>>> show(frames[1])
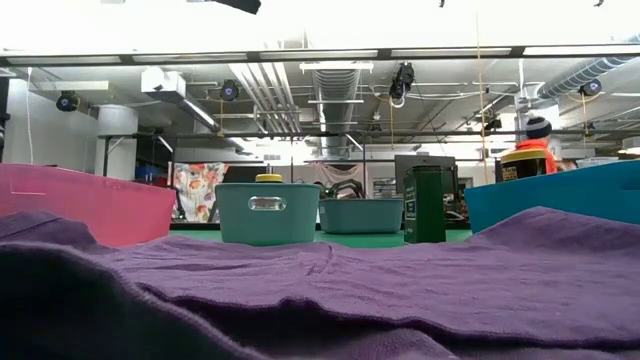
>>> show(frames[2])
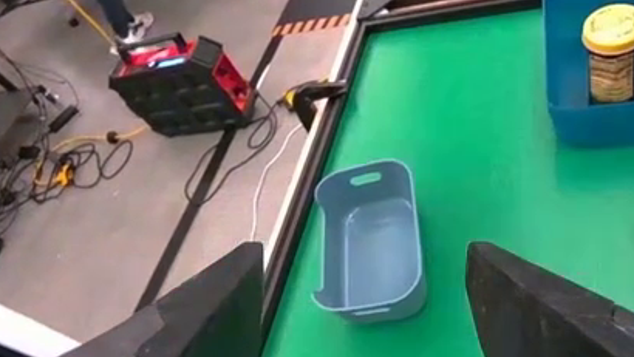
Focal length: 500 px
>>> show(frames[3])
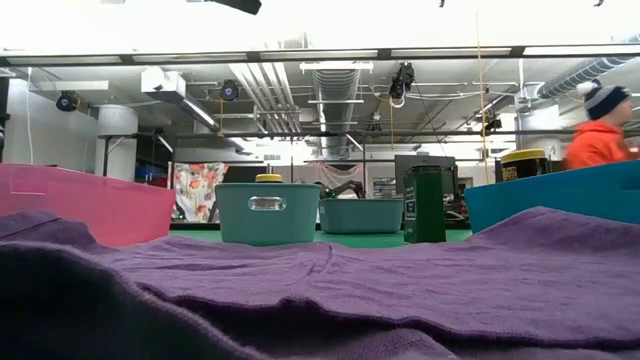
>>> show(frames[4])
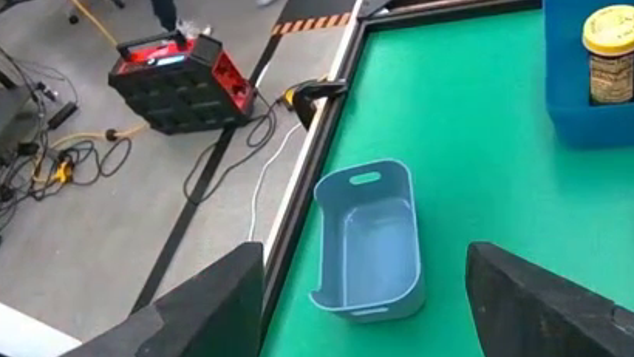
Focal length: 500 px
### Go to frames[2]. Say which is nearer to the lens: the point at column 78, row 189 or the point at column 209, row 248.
the point at column 209, row 248

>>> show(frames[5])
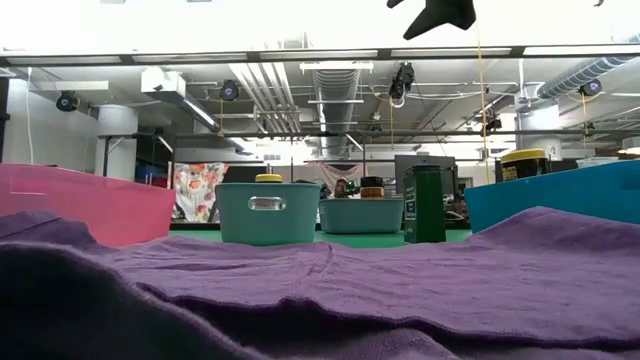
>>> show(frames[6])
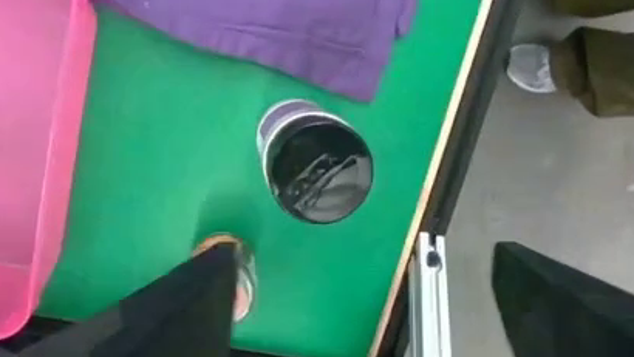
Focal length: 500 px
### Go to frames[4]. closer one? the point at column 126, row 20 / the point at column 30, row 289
the point at column 30, row 289

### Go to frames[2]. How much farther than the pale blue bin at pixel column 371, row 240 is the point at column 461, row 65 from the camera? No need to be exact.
approx. 0.1 m

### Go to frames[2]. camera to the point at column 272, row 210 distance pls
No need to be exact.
approx. 1.8 m

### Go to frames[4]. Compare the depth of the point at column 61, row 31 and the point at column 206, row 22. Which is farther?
the point at column 61, row 31

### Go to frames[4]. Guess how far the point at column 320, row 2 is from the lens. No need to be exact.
approx. 2.5 m

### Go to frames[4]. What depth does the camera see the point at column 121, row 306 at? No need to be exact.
approx. 1.8 m

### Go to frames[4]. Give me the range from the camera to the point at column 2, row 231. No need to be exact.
approx. 2.5 m

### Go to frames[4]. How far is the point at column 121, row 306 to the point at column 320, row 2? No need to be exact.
approx. 1.7 m

